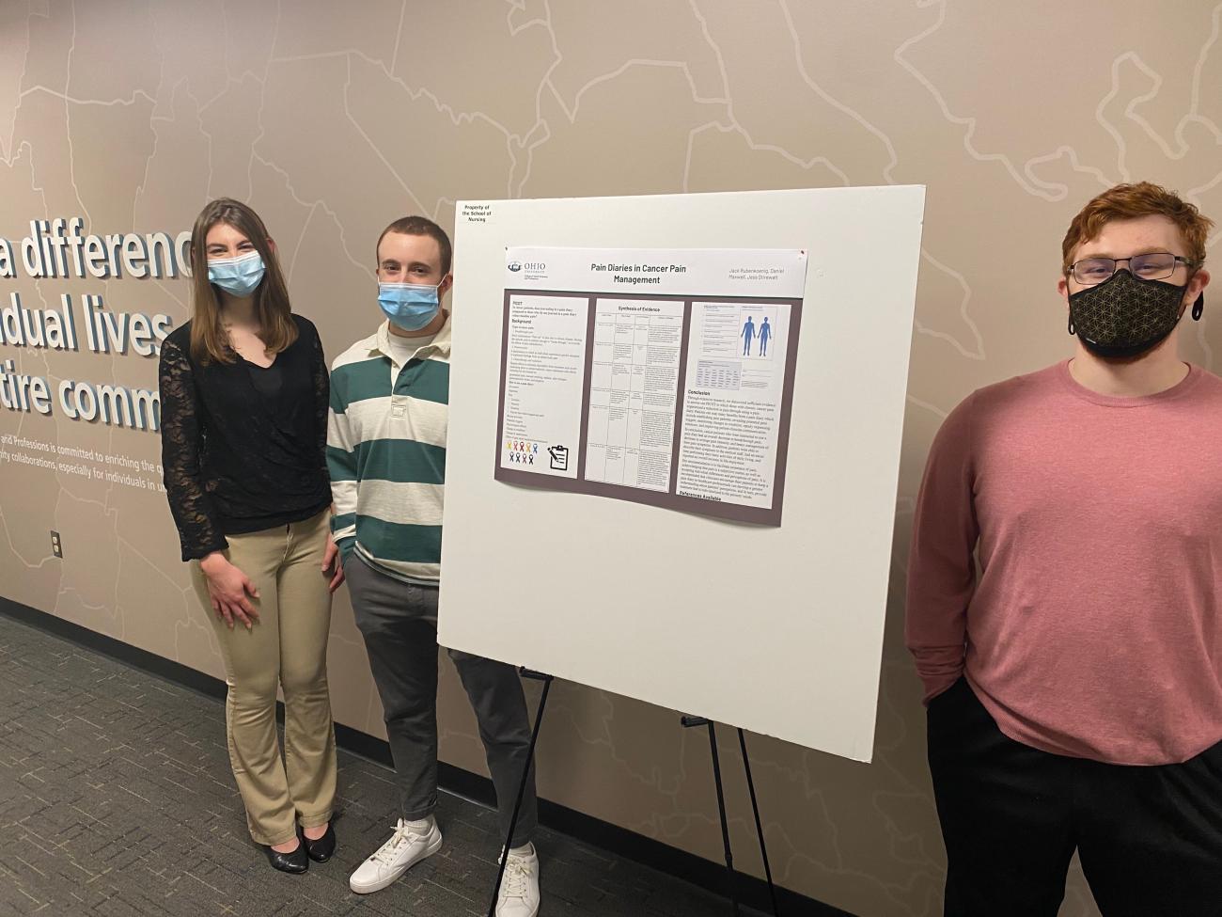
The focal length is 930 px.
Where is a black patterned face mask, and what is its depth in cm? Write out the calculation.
Pixel: (1127, 314)
Edges: (1070, 324), (1204, 301)
Apparent size = √((1204 − 1070)² + (324 − 301)²) = 136 px
Real size ≈ 19.4 cm
Distance = focal length × real size / apparent size = 930 × 19.4 / 136 = 132.7 cm
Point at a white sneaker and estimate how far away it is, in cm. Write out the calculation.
Pixel: (396, 856)
Edges: (352, 889), (436, 826)
Apparent size = √((436 − 352)² + (889 − 826)²) = 105 px
Real size ≈ 24.3 cm
Distance = focal length × real size / apparent size = 930 × 24.3 / 105 = 215.2 cm
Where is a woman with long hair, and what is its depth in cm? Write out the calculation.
Pixel: (257, 521)
Edges: (223, 198), (296, 868)
Apparent size = √((296 − 223)² + (868 − 198)²) = 674 px
Real size ≈ 148.1 cm
Distance = focal length × real size / apparent size = 930 × 148.1 / 674 = 204.4 cm
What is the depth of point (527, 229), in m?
1.517
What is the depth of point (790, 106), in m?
1.762
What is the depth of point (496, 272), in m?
1.550
